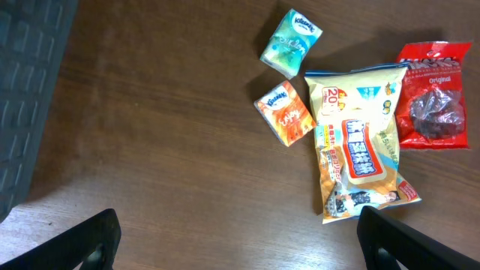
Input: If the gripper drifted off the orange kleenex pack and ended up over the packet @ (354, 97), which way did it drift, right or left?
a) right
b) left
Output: a
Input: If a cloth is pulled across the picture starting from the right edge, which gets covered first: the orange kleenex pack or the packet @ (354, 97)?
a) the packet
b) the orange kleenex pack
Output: a
